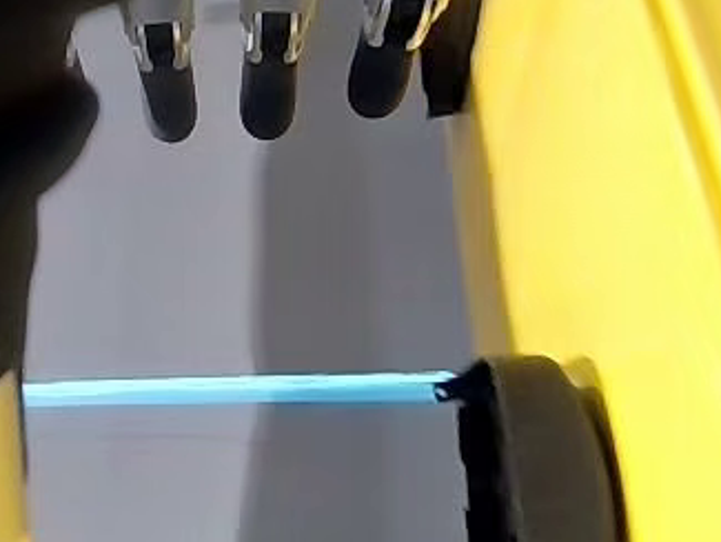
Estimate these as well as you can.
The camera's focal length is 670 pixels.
- i need the depth for the point at (591, 516)
Use mm. Just the number.
= 333
- If you measured from the camera, how much farther would the point at (675, 243) be than the point at (1, 423) (mm)? Just the number.
= 189
- distance from camera to the point at (644, 265) (mm)? Just the number.
= 285
- How far back from the lens is the point at (708, 443) (mm)? Just the number.
= 246
- What's the range from the camera to the point at (626, 183) (mm)? Just the number.
= 301
- Along the viewing direction, how far away is the point at (646, 98) (mm)? Just the number.
= 271
